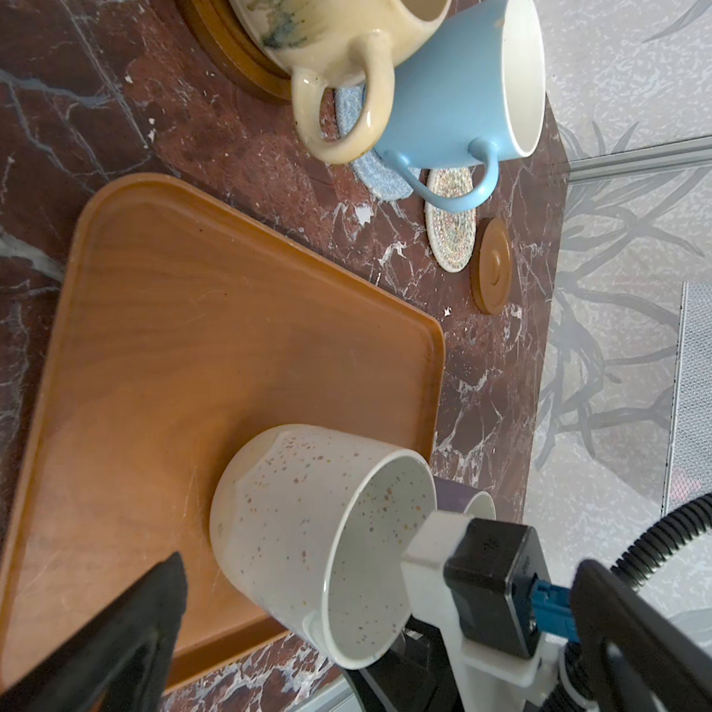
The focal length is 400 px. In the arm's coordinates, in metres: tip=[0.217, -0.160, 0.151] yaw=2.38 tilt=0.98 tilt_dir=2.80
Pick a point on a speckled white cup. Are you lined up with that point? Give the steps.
Speckled white cup: at (325, 500)
Spot straight below the gripper: (114, 455)
Gap right in the picture: about 0.045 m
Gap up in the picture: about -0.014 m
Picture right, in the arm's axes = (cos(yaw), sin(yaw)) = (cos(2.38), sin(2.38)) = (-0.724, 0.690)
Picture up, in the arm's axes = (-sin(yaw), cos(yaw)) = (-0.690, -0.724)
Move = gap right * picture right + gap up * picture up = 0.045 * (-0.724, 0.690) + (-0.014) * (-0.690, -0.724) = (-0.023, 0.041) m
Target = tip + move = (0.217, -0.160) + (-0.023, 0.041) = (0.194, -0.119) m
Distance to move = sqrt((-0.023)^2 + 0.041^2) = 0.047 m
Lined up (within 0.02 m)? 0.047 >= 0.02, so no
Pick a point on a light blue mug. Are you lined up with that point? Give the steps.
Light blue mug: at (467, 114)
Spot straight below the gripper: (114, 455)
Gap right in the picture: about 0.160 m
Gap up in the picture: about 0.164 m
Picture right, in the arm's axes = (cos(yaw), sin(yaw)) = (cos(2.38), sin(2.38)) = (-0.724, 0.690)
Picture up, in the arm's axes = (-sin(yaw), cos(yaw)) = (-0.690, -0.724)
Move = gap right * picture right + gap up * picture up = 0.160 * (-0.724, 0.690) + 0.164 * (-0.690, -0.724) = (-0.229, -0.008) m
Target = tip + move = (0.217, -0.160) + (-0.229, -0.008) = (-0.012, -0.168) m
Distance to move = sqrt((-0.229)^2 + (-0.008)^2) = 0.229 m
Lined up (within 0.02 m)? 0.229 >= 0.02, so no
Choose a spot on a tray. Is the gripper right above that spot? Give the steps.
Tray: at (218, 337)
Spot straight below the gripper: (114, 455)
Gap right in the picture: about 0.052 m
Gap up in the picture: about 0.045 m
Picture right, in the arm's axes = (cos(yaw), sin(yaw)) = (cos(2.38), sin(2.38)) = (-0.724, 0.690)
Picture up, in the arm's axes = (-sin(yaw), cos(yaw)) = (-0.690, -0.724)
Move = gap right * picture right + gap up * picture up = 0.052 * (-0.724, 0.690) + 0.045 * (-0.690, -0.724) = (-0.069, 0.003) m
Target = tip + move = (0.217, -0.160) + (-0.069, 0.003) = (0.148, -0.157) m
Distance to move = sqrt((-0.069)^2 + 0.003^2) = 0.069 m
Lined up (within 0.02 m)? 0.069 >= 0.02, so no
